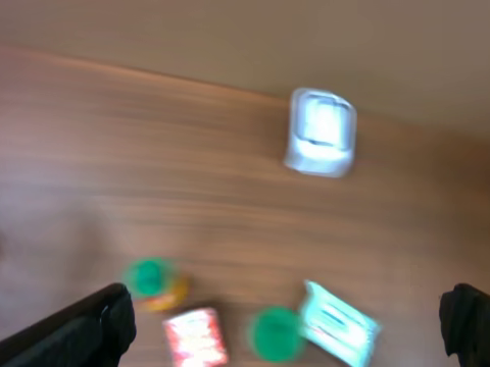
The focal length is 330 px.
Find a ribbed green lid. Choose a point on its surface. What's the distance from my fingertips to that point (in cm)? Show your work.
Where the fingertips would meet: pixel (290, 301), depth ≈ 9.5 cm
Ribbed green lid: pixel (277, 341), depth ≈ 40.7 cm
Forward = object depth − fingertip depth = 40.7 − 9.5 = 31.2 cm
Right of the fingertips ≈ -1.9 cm
Down from the fingertips ≈ 15.9 cm
Total distance = √(forward² + right² + down²) = √(31.2² + (-1.9)² + 15.9²) = 35.1 cm
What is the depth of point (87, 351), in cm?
7.8
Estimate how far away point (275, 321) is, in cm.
41.5
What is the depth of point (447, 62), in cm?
55.3
